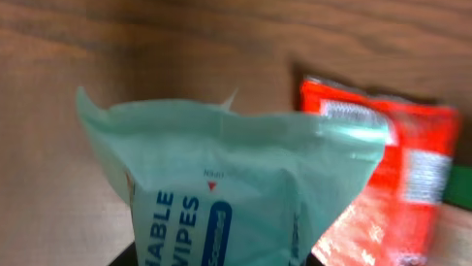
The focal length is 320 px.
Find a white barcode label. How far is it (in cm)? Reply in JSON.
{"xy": [428, 164], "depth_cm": 18.8}
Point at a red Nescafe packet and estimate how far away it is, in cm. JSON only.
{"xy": [370, 249], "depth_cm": 18.9}
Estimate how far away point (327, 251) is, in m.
0.190
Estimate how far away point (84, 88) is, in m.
0.186
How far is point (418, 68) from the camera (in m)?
0.215
